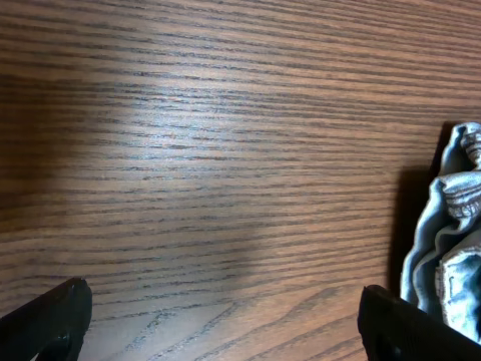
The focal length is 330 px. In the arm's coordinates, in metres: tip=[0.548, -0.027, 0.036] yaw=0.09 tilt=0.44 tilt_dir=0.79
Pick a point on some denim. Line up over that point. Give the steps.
Denim: at (470, 247)
Going straight down, the gripper lands at: (190, 245)
Offset right in the picture ~ 0.120 m
Offset up in the picture ~ -0.004 m
Picture right, in the arm's axes = (cos(yaw), sin(yaw)) = (cos(0.09), sin(0.09)) = (0.996, 0.090)
Picture up, in the arm's axes = (-sin(yaw), cos(yaw)) = (-0.090, 0.996)
Move = offset right * picture right + offset up * picture up = 0.120 * (0.996, 0.090) + (-0.004) * (-0.090, 0.996) = (0.120, 0.007) m
New position = tip + move = (0.548, -0.027) + (0.120, 0.007) = (0.668, -0.020) m
Length of the move = sqrt(0.120**2 + 0.007**2) = 0.120 m
Lined up already (within 0.02 m)? 0.120 >= 0.02, so no
